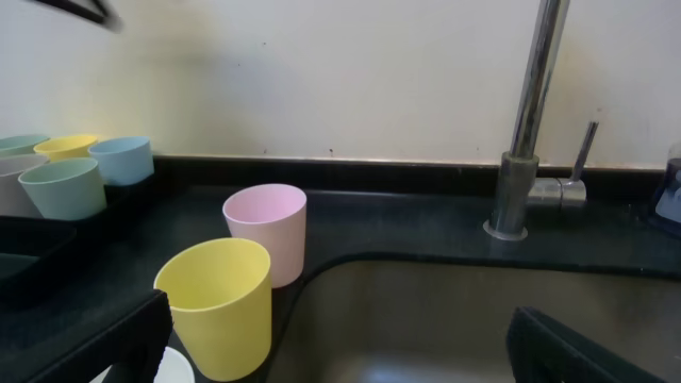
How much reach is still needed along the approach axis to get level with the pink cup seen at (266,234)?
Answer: 0.174 m.
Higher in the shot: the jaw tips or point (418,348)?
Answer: The jaw tips.
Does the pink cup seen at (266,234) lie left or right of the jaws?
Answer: Left.
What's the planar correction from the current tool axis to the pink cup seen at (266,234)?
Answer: Left by 0.066 m / down by 0.098 m.
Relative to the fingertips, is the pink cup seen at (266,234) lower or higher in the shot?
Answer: Higher.
